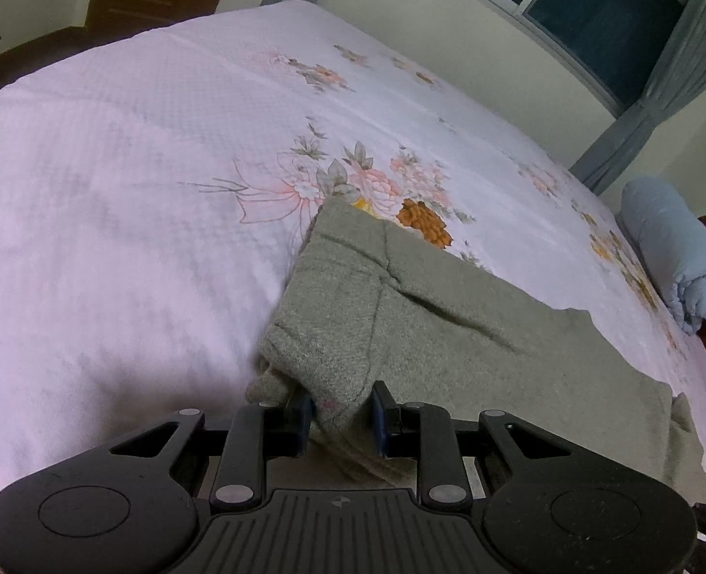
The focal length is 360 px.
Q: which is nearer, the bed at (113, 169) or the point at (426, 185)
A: The bed at (113, 169)
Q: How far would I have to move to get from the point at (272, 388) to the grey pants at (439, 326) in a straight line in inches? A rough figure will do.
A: 4 inches
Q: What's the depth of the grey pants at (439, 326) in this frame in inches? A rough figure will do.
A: 8 inches
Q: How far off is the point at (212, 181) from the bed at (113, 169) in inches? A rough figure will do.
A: 3 inches
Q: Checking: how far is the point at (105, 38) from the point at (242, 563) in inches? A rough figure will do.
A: 86 inches
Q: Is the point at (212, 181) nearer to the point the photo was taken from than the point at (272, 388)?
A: No
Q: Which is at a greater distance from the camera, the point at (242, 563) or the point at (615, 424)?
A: The point at (615, 424)
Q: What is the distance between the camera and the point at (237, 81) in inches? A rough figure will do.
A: 13 inches
